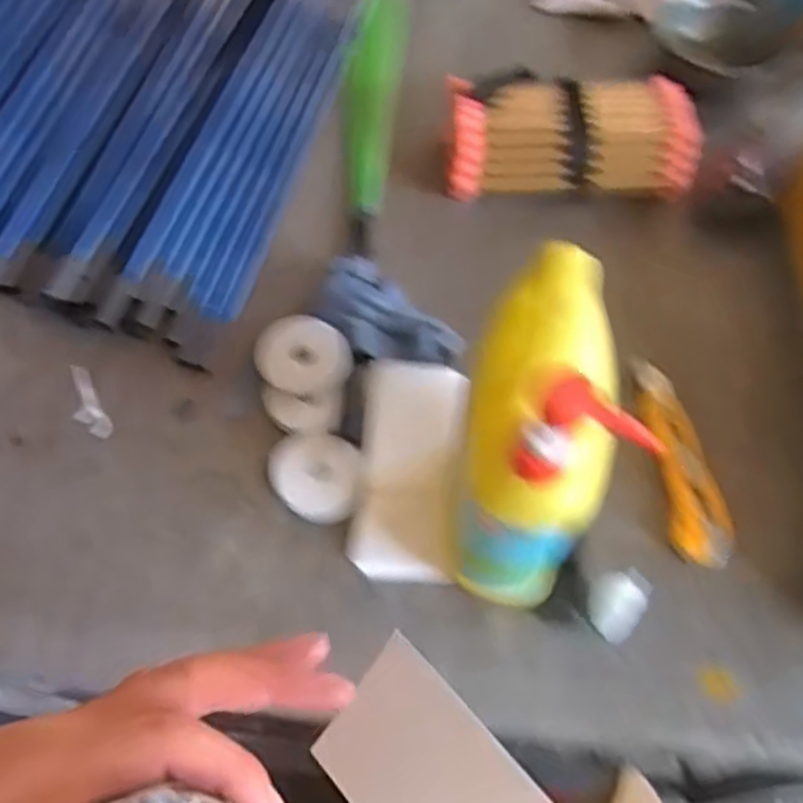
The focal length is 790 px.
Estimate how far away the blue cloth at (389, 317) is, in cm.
64.9
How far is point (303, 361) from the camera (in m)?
0.621
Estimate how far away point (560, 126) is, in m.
0.696
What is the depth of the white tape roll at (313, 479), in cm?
59.2
